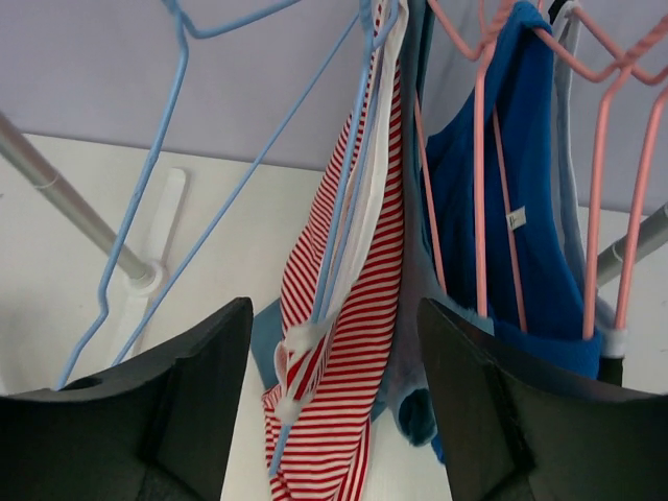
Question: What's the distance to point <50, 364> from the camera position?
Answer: Roughly 0.529 m.

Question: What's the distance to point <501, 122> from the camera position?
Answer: Roughly 0.304 m.

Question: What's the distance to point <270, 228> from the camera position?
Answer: Roughly 0.623 m.

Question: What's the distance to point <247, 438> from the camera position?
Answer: Roughly 0.498 m.

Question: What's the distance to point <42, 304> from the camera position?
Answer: Roughly 0.564 m.

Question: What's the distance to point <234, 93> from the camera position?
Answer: Roughly 0.545 m.

